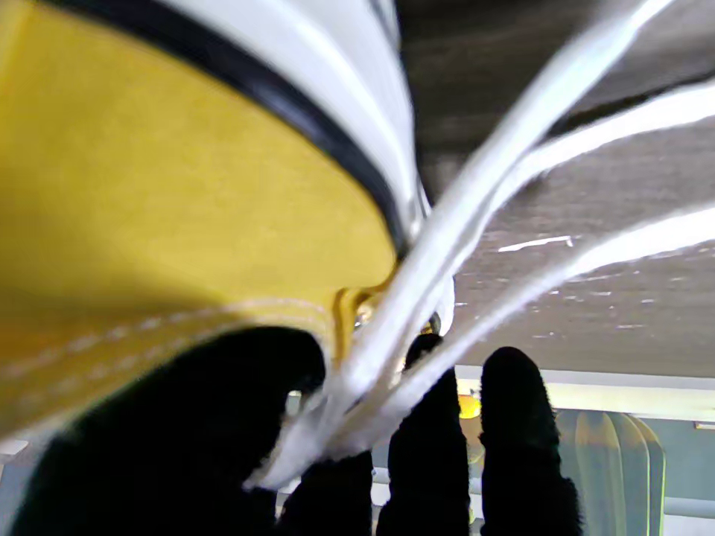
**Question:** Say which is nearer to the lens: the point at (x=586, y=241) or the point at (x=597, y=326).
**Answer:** point at (x=586, y=241)

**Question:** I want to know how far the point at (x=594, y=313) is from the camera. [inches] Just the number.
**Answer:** 9.2

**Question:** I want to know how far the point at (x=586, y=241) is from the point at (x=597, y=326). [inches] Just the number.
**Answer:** 5.3

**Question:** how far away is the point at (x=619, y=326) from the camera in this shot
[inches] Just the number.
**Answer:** 10.0

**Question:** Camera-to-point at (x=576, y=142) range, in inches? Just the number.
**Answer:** 4.0

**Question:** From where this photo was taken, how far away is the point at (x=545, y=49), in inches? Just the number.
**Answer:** 3.1

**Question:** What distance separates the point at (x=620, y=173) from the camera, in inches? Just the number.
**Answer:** 4.4

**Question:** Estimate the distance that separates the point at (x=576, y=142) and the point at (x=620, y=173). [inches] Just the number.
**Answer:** 0.8

